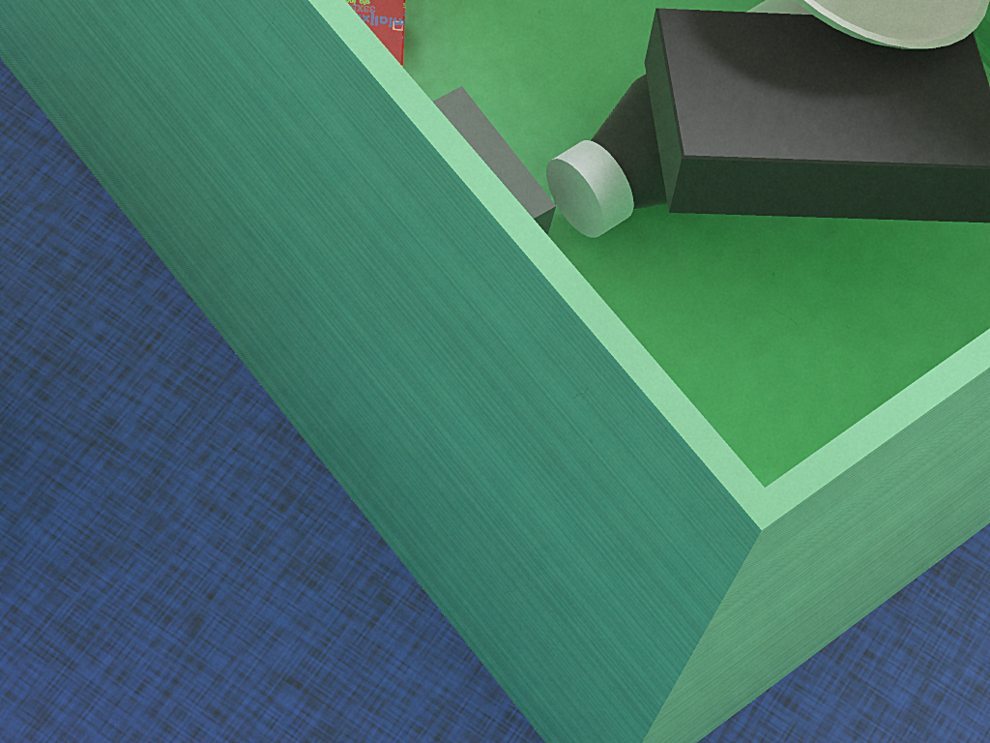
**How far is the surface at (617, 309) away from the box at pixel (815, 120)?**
Approx. 100 mm.

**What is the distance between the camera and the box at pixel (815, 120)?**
Approx. 786 mm.

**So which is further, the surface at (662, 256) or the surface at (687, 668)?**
The surface at (662, 256).

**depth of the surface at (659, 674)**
Approx. 665 mm.

